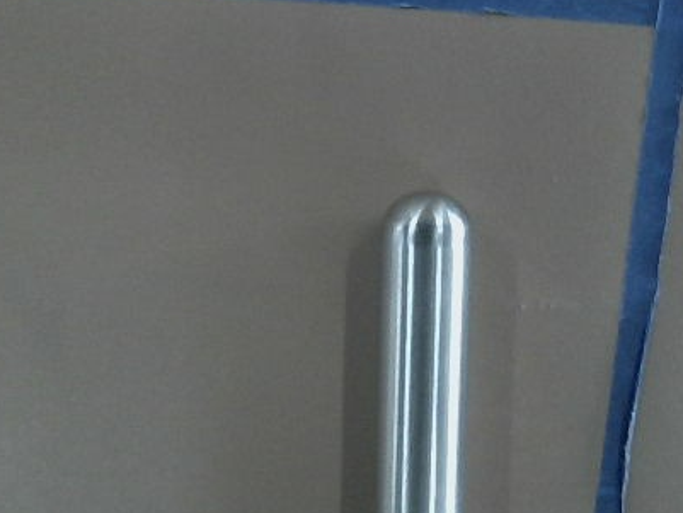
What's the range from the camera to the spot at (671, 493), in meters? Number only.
0.222
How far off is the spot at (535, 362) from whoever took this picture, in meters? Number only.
0.221
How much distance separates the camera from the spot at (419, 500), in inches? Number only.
8.8
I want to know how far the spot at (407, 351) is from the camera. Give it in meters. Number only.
0.220
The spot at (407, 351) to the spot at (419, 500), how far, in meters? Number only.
0.044
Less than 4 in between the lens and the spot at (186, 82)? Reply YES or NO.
NO
